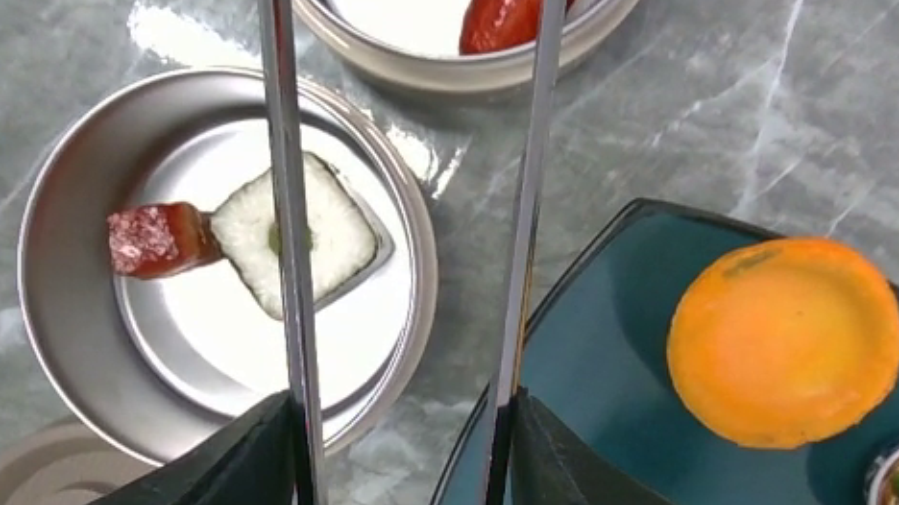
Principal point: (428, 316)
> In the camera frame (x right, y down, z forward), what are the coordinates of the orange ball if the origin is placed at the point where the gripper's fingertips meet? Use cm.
[10.5, -1.2, 6.1]
